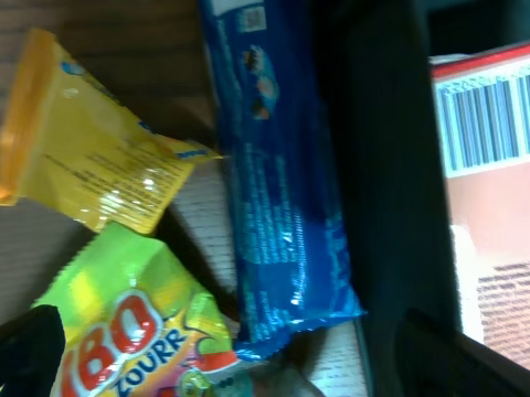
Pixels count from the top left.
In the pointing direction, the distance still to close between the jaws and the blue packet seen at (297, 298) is 0.030m.
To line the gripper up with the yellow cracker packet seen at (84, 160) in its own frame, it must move 0.032m up.
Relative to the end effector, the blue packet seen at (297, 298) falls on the right.
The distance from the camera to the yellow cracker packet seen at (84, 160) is 0.117m.
